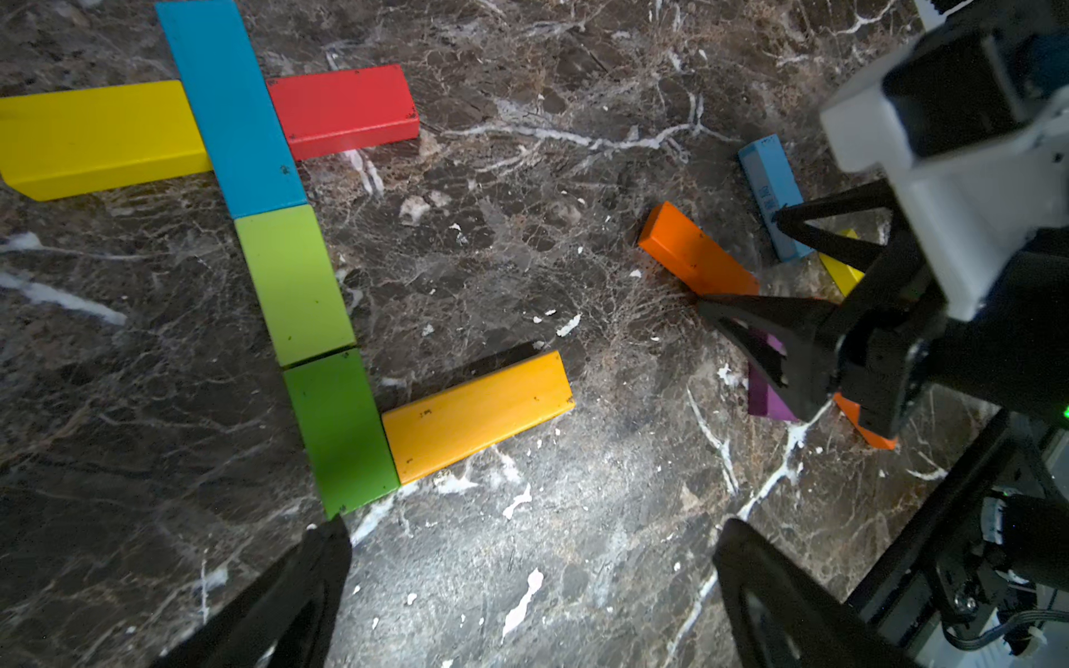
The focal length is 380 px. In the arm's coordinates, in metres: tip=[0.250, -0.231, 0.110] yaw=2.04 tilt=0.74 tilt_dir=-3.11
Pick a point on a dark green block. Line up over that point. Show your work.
Dark green block: at (339, 423)
Spot straight below the gripper: (455, 470)
Gap right in the image ~ -0.051 m
Gap up in the image ~ 0.023 m
Image right, in the arm's axes = (cos(yaw), sin(yaw)) = (cos(2.04), sin(2.04)) = (-0.452, 0.892)
Image up, in the arm's axes = (-sin(yaw), cos(yaw)) = (-0.892, -0.452)
Move = gap right * image right + gap up * image up = -0.051 * (-0.452, 0.892) + 0.023 * (-0.892, -0.452) = (0.003, -0.056) m
Goal = tip + move = (0.250, -0.231) + (0.003, -0.056) = (0.253, -0.287) m
Length of the move = sqrt(0.003**2 + (-0.056)**2) = 0.056 m
Lined up to begin with (within 0.02 m)? 0.056 >= 0.02, so no
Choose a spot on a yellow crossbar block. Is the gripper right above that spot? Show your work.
Yellow crossbar block: at (465, 418)
Spot straight below the gripper: (455, 470)
Gap right in the image ~ 0.002 m
Gap up in the image ~ 0.024 m
Image right, in the arm's axes = (cos(yaw), sin(yaw)) = (cos(2.04), sin(2.04)) = (-0.452, 0.892)
Image up, in the arm's axes = (-sin(yaw), cos(yaw)) = (-0.892, -0.452)
Move = gap right * image right + gap up * image up = 0.002 * (-0.452, 0.892) + 0.024 * (-0.892, -0.452) = (-0.022, -0.009) m
Goal = tip + move = (0.250, -0.231) + (-0.022, -0.009) = (0.228, -0.240) m
Length of the move = sqrt((-0.022)**2 + (-0.009)**2) = 0.024 m
Lined up (within 0.02 m)? 0.024 >= 0.02, so no
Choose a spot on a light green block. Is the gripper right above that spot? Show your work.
Light green block: at (284, 246)
Spot straight below the gripper: (455, 470)
Gap right in the image ~ -0.078 m
Gap up in the image ~ 0.091 m
Image right, in the arm's axes = (cos(yaw), sin(yaw)) = (cos(2.04), sin(2.04)) = (-0.452, 0.892)
Image up, in the arm's axes = (-sin(yaw), cos(yaw)) = (-0.892, -0.452)
Move = gap right * image right + gap up * image up = -0.078 * (-0.452, 0.892) + 0.091 * (-0.892, -0.452) = (-0.046, -0.111) m
Goal = tip + move = (0.250, -0.231) + (-0.046, -0.111) = (0.204, -0.342) m
Length of the move = sqrt((-0.046)**2 + (-0.111)**2) = 0.120 m
Lined up (within 0.02 m)? 0.120 >= 0.02, so no
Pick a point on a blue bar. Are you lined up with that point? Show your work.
Blue bar: at (220, 75)
Spot straight below the gripper: (455, 470)
Gap right in the image ~ -0.107 m
Gap up in the image ~ 0.158 m
Image right, in the arm's axes = (cos(yaw), sin(yaw)) = (cos(2.04), sin(2.04)) = (-0.452, 0.892)
Image up, in the arm's axes = (-sin(yaw), cos(yaw)) = (-0.892, -0.452)
Move = gap right * image right + gap up * image up = -0.107 * (-0.452, 0.892) + 0.158 * (-0.892, -0.452) = (-0.093, -0.167) m
Goal = tip + move = (0.250, -0.231) + (-0.093, -0.167) = (0.157, -0.398) m
Length of the move = sqrt((-0.093)**2 + (-0.167)**2) = 0.191 m
Lined up (within 0.02 m)? 0.191 >= 0.02, so no
